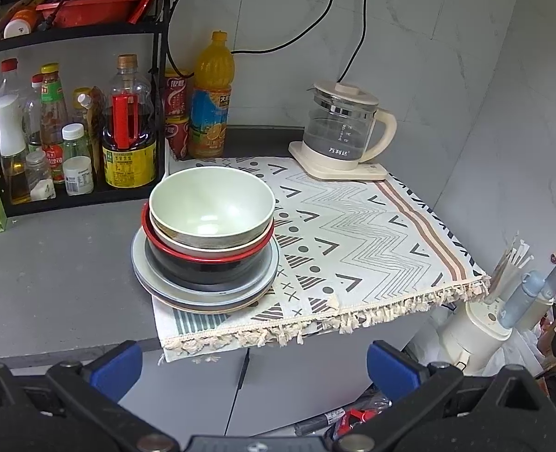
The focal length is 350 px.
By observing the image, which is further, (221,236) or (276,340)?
(276,340)

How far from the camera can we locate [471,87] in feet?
3.318

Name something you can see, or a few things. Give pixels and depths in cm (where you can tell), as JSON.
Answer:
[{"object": "glass kettle", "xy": [345, 131]}, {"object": "patterned cloth", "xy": [361, 248], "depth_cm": 59.3}, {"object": "pale green bowl", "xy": [211, 207], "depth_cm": 46.5}, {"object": "orange drink bottle", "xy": [211, 95], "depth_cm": 64.2}]

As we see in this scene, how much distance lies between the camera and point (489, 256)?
1139 mm

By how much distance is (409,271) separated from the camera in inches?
22.51

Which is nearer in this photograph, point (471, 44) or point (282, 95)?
point (282, 95)

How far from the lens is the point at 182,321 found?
0.401 metres

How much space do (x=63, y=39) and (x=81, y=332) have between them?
423 mm

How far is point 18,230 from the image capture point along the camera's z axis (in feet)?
1.527

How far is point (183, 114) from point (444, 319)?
111.2cm

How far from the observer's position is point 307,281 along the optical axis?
502mm

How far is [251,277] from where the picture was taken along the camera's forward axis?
16.50 inches

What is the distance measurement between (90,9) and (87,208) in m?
0.341

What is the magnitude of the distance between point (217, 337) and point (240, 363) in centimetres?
14.8

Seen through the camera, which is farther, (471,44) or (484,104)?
(484,104)

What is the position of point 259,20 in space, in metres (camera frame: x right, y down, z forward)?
(-0.033, -0.449, 0.653)

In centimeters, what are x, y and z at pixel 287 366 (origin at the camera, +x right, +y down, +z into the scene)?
(2.1, 26.0, 60.2)

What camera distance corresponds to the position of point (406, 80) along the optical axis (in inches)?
35.55
